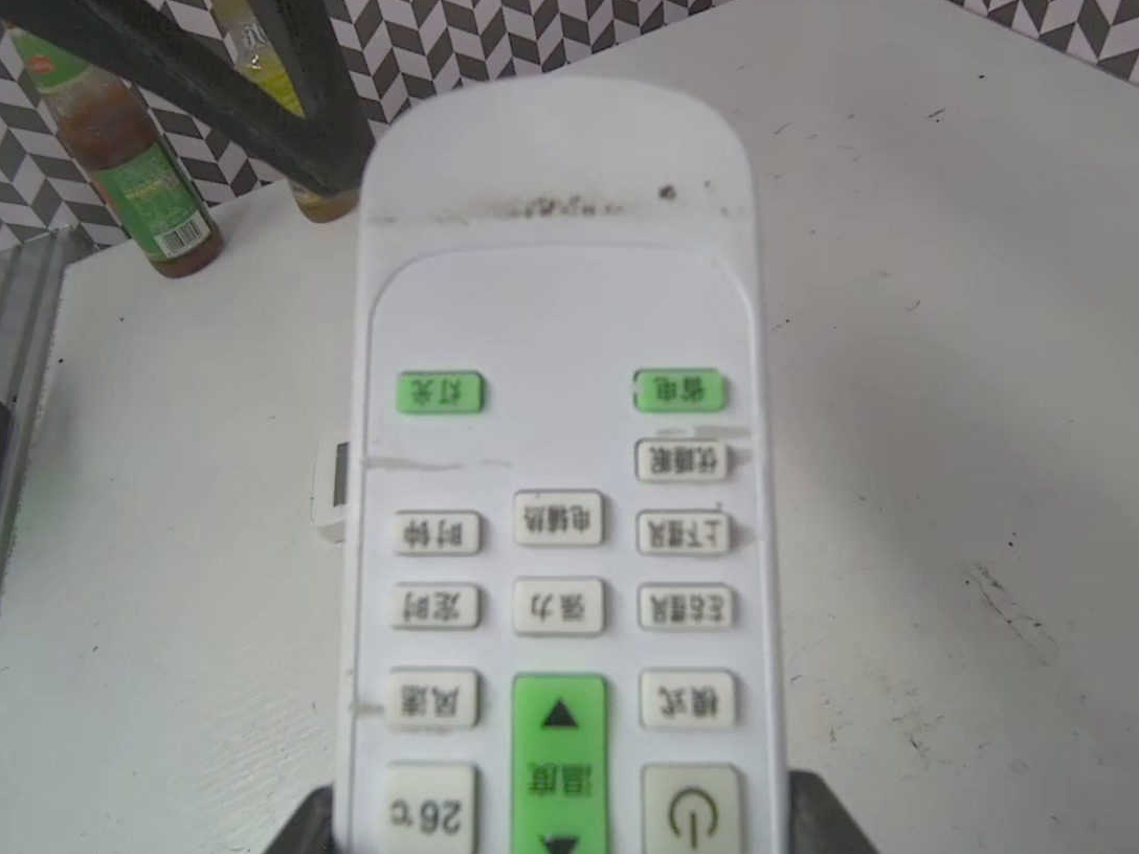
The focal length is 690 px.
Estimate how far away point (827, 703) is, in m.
0.249
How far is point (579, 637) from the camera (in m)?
0.084
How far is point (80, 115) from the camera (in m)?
0.438
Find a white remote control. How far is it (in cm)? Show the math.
Position in the image: (562, 771)
Edges: (348, 550), (772, 550)
Span in pixels = 772 − 348 = 424 px
Physical span ≈ 5.3 cm
Distance = focal length × physical span ÷ span in pixels = 690 × 5.3 ÷ 424 = 8.6 cm
